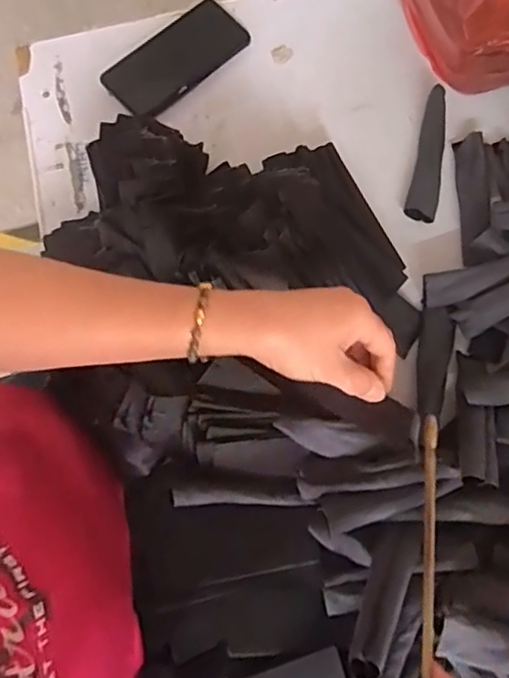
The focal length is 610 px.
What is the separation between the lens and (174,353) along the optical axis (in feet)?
1.373

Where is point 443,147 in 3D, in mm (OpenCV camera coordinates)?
(212, -216, 628)

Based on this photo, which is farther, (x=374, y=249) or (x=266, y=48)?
(x=266, y=48)

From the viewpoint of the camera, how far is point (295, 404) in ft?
1.809

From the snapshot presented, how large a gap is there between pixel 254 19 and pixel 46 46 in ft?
0.803

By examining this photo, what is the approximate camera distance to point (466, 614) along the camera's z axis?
492 mm

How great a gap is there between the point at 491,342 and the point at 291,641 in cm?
32.2

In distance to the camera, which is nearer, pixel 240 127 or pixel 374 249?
pixel 374 249

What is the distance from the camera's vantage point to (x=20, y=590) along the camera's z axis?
0.349 m

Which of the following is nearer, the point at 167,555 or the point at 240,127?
the point at 167,555

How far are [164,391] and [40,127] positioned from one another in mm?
362

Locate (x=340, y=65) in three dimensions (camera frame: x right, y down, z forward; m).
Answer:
(0.101, -0.323, 0.663)

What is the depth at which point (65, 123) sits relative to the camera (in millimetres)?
703

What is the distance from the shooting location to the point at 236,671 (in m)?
0.554

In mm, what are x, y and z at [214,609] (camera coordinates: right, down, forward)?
(-27, 226, 576)

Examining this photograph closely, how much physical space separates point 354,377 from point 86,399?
0.287m

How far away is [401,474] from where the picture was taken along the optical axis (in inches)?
20.85

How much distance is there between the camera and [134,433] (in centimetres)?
58.5

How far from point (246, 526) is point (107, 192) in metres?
0.335

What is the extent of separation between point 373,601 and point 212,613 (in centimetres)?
15.0

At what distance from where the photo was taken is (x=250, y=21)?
0.695 m
